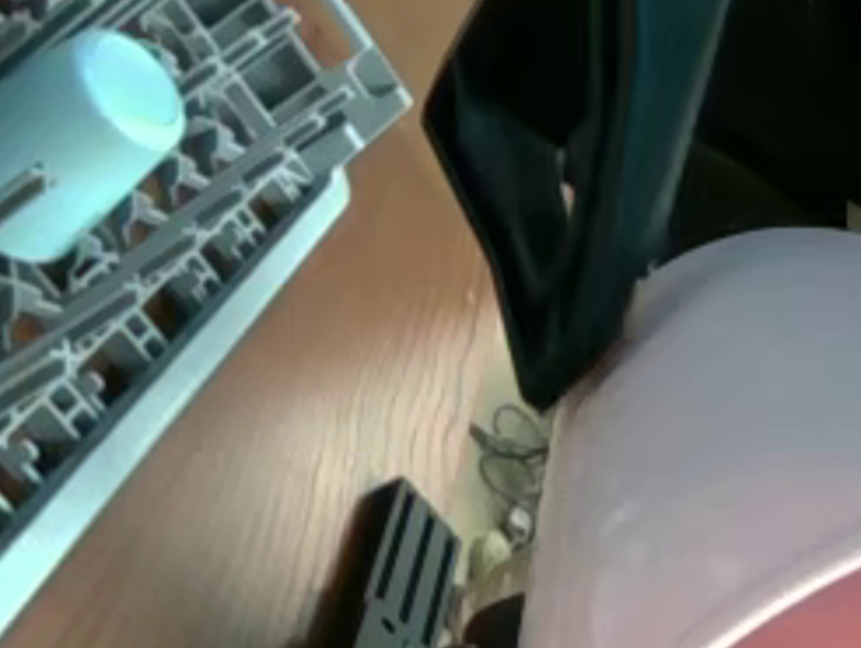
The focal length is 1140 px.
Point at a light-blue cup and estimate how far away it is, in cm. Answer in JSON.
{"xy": [57, 141], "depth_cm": 44.3}
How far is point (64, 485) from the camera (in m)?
0.441
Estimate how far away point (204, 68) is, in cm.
67.7
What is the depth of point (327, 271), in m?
0.741
